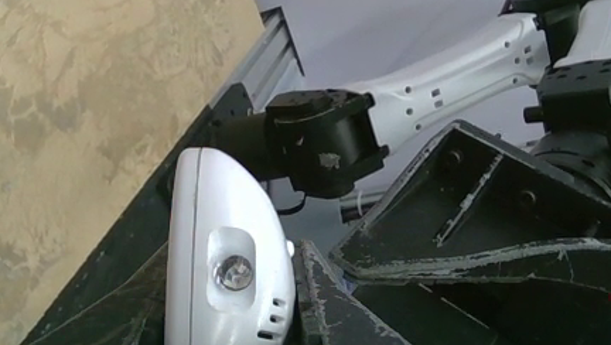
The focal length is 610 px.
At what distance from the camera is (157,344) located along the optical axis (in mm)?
90

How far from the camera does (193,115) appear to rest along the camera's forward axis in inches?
21.35

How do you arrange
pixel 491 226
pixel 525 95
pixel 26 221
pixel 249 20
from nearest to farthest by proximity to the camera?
pixel 491 226 < pixel 26 221 < pixel 249 20 < pixel 525 95

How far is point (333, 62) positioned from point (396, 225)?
63.8 cm

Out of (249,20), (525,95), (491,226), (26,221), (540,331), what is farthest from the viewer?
(525,95)

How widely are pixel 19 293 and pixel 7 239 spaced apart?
1.19 inches

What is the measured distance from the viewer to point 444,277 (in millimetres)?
193

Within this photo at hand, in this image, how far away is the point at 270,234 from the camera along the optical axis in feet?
0.339

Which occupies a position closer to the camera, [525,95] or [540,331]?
[540,331]

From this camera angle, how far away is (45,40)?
1.249 feet

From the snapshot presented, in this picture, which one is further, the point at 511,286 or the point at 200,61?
the point at 200,61

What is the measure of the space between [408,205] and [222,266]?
129mm

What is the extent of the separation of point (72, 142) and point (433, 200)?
26.1cm

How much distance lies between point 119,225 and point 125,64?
12.7 cm

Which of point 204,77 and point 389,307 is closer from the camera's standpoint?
point 389,307

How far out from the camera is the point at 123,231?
423mm

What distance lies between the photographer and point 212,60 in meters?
0.597

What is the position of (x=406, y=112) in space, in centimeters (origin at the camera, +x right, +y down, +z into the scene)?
(8.6, -5.2, 52.4)

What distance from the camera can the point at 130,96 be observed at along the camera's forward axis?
45.7cm

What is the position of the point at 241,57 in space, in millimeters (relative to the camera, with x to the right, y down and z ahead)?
(-71, -127, 662)

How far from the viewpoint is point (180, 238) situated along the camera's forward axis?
9.9 cm

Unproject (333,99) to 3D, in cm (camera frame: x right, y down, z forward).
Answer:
(2.2, -6.1, 50.3)

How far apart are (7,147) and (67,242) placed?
6.9 cm
